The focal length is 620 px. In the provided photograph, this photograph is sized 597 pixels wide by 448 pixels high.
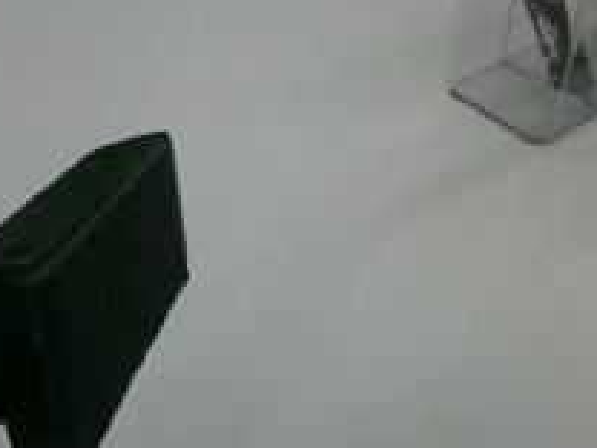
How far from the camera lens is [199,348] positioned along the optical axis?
0.194 metres

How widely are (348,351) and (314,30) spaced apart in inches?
8.20

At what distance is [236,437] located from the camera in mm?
172

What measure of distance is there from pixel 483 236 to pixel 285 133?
9.9 cm

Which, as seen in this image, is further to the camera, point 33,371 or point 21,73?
point 21,73

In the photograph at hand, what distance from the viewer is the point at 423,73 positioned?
0.302 meters

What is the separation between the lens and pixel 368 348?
189 millimetres

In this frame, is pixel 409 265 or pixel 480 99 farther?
pixel 480 99

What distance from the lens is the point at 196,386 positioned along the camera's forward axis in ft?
0.603

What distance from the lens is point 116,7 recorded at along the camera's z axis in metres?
0.364

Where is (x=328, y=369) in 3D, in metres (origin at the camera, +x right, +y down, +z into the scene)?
(0.009, 0.042, 0.185)

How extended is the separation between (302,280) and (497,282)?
66mm

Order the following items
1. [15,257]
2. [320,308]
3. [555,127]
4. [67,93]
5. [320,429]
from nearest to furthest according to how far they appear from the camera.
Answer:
1. [15,257]
2. [320,429]
3. [320,308]
4. [555,127]
5. [67,93]

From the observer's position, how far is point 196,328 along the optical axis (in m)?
0.199

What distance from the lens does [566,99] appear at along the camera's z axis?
0.790 ft

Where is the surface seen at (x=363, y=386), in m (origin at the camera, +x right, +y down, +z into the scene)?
(0.019, 0.047, 0.180)

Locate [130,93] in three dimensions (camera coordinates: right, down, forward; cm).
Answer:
(-7.7, -6.1, 29.8)

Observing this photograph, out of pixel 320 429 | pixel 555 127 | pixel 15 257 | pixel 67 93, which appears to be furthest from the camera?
pixel 67 93

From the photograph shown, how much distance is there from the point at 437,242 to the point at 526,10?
0.320 ft

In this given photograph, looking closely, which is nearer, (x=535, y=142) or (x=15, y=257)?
(x=15, y=257)

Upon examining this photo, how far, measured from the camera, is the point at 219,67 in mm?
313

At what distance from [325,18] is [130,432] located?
0.820ft

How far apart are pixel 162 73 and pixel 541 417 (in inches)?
9.15
